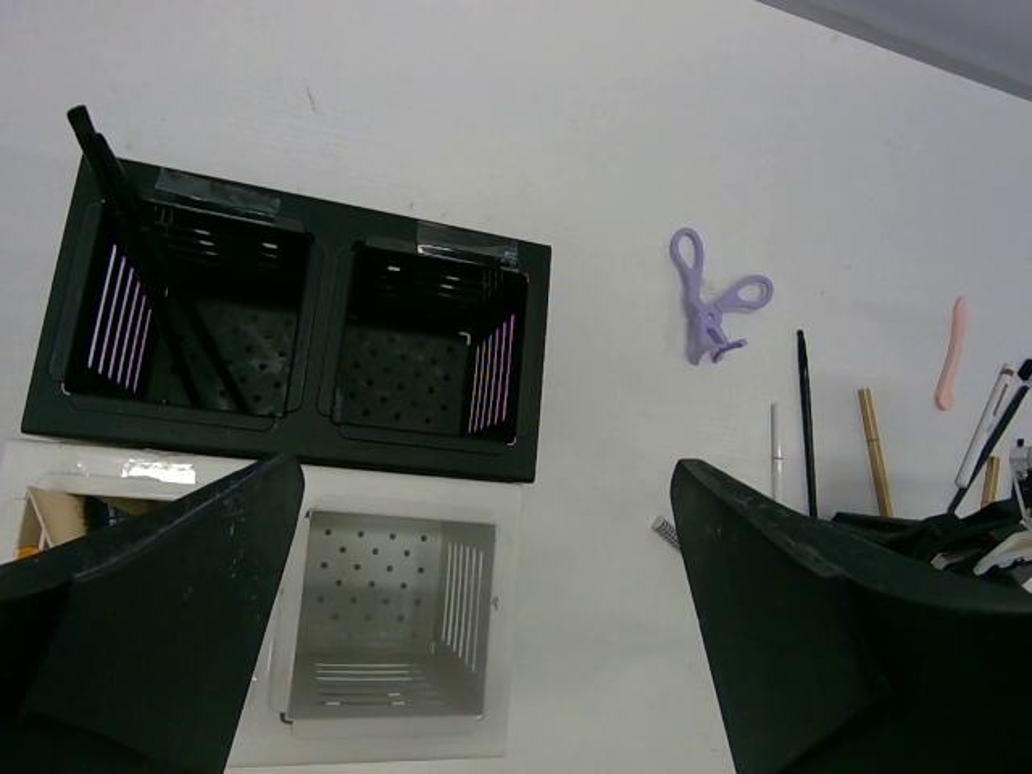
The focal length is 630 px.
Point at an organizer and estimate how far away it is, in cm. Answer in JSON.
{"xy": [378, 337], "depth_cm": 35.5}
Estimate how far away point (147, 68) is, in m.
0.363
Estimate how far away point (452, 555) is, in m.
0.323
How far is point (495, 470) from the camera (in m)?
0.257
